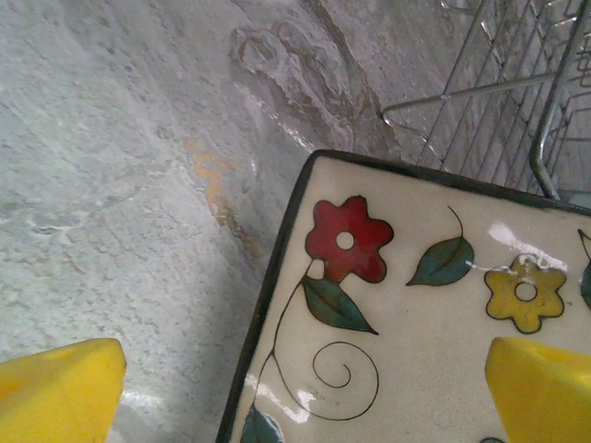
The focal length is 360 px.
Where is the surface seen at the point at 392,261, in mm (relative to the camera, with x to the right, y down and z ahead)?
(41, 18, 162)

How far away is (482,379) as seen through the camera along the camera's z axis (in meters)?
0.15

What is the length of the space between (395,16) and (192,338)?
23.9 centimetres

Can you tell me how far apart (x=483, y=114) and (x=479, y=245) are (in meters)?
0.23

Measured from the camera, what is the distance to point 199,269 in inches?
6.91

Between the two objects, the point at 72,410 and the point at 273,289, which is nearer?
the point at 72,410

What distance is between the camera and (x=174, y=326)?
0.17 meters

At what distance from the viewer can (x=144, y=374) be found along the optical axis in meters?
0.17

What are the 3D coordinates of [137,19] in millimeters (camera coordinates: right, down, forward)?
(-66, -82, 144)

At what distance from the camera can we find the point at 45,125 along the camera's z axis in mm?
130

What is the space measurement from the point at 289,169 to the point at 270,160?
14 millimetres

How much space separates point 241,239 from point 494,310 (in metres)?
0.12

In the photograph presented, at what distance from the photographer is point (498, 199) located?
15.7cm

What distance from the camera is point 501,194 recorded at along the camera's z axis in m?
0.16

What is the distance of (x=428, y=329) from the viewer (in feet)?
0.52

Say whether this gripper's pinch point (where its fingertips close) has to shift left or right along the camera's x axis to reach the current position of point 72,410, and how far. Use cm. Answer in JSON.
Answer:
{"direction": "left", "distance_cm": 4.9}

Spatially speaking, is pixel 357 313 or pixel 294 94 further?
pixel 294 94

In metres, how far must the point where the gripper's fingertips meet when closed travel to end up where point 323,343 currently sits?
0.07

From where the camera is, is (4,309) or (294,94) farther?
(294,94)

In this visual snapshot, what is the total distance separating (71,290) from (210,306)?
6.2cm

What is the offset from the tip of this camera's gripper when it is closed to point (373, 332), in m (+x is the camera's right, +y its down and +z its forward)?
(0.031, 0.014, 0.068)

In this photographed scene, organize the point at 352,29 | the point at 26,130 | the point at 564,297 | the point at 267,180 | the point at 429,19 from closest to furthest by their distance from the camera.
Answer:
the point at 26,130 < the point at 564,297 < the point at 267,180 < the point at 352,29 < the point at 429,19

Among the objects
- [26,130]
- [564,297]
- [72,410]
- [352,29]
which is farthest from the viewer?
[352,29]

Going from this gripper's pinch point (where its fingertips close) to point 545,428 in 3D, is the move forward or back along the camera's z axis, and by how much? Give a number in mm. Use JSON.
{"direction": "back", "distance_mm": 21}

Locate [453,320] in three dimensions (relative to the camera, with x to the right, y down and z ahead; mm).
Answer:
(67, 43, 157)

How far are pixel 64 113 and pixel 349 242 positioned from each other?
0.408ft

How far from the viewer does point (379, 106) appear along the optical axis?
244 millimetres
